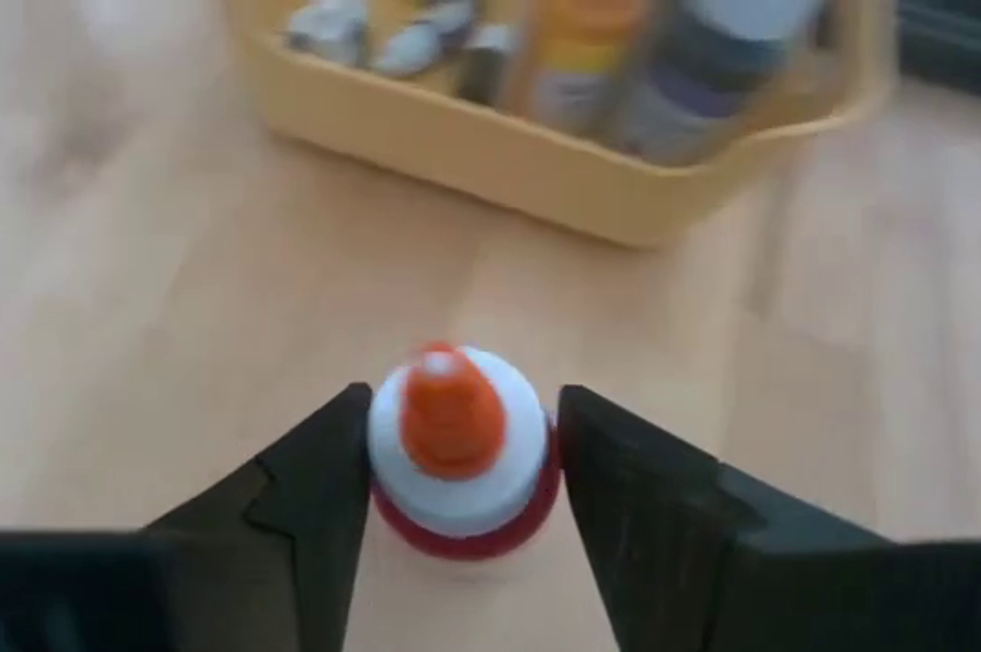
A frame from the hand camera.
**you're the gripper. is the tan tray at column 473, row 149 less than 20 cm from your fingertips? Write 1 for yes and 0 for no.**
1

